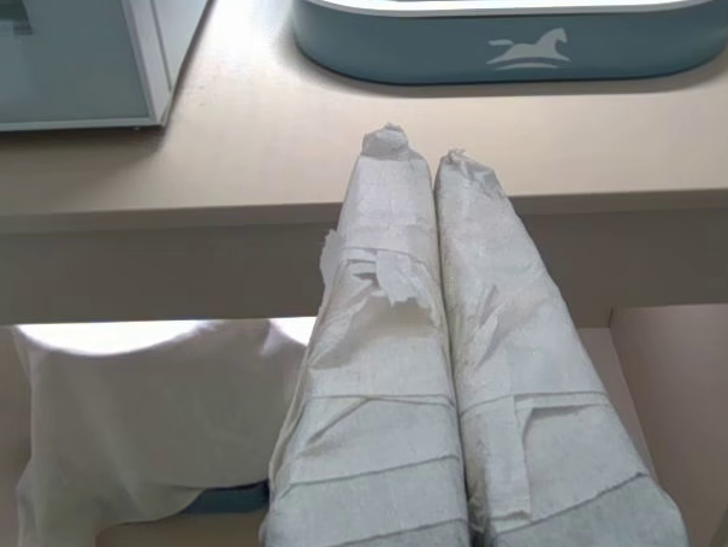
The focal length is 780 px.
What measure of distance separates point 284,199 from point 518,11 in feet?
0.661

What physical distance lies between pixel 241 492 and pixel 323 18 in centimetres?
50.3

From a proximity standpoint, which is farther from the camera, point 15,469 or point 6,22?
point 15,469

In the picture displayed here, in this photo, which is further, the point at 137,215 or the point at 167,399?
the point at 167,399

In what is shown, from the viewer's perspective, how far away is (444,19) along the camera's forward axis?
20.36 inches

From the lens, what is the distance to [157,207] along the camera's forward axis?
46.0 centimetres

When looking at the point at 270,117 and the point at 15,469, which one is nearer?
the point at 270,117

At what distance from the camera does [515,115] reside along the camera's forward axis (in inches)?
20.32

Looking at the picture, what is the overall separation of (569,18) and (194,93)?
0.261m

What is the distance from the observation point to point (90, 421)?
0.757m

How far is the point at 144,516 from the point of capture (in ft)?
2.712

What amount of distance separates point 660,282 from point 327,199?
0.726 ft

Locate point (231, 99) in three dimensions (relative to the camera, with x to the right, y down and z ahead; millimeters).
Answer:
(-92, -121, 544)

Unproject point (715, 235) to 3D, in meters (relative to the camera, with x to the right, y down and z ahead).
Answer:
(0.215, -0.023, 0.480)

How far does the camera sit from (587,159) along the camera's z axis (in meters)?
0.478

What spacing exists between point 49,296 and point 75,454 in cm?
32.4

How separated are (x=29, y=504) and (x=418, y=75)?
23.99 inches

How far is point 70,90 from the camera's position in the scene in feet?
1.587

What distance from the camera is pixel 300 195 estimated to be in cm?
46.2

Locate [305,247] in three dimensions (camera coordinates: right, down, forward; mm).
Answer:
(-35, -16, 479)

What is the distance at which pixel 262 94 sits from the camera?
1.798 ft
